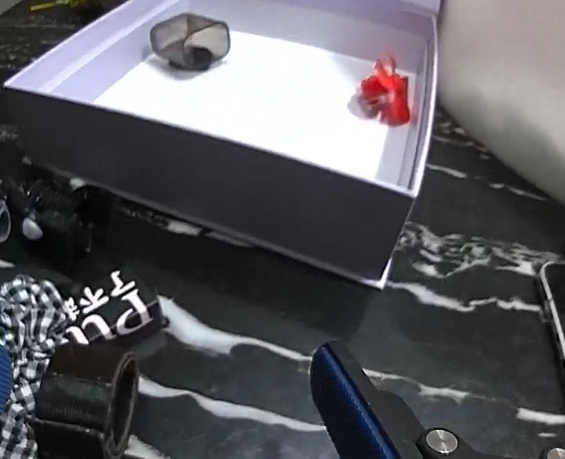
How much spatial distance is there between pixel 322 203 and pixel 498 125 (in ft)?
0.584

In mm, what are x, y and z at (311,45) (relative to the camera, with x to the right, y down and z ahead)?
(30, -155, 373)

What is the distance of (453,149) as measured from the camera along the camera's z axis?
303 millimetres

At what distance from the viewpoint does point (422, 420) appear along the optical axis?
6.91 inches

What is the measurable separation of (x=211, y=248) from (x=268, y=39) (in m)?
0.232

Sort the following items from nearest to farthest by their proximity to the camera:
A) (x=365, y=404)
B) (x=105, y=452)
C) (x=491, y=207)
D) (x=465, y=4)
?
(x=365, y=404) < (x=105, y=452) < (x=491, y=207) < (x=465, y=4)

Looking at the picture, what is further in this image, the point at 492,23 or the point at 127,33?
the point at 127,33

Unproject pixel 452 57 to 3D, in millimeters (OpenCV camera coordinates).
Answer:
(135, -126, 316)

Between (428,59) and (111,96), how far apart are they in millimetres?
227

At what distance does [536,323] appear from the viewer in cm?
21.3

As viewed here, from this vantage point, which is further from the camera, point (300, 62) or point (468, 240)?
point (300, 62)

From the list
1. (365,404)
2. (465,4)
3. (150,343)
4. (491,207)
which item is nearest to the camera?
(365,404)

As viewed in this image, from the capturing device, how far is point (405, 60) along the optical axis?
355 mm

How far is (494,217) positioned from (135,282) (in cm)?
21.0

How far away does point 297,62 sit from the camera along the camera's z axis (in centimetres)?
35.2

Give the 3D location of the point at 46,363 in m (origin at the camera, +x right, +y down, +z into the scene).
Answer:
(-0.079, 0.047, 0.138)

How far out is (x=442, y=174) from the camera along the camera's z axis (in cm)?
28.2

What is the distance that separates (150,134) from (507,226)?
0.211 metres

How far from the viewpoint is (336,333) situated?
200mm

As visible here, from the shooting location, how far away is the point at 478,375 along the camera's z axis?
19.1cm

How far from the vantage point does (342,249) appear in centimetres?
21.0

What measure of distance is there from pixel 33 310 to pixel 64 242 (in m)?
0.062
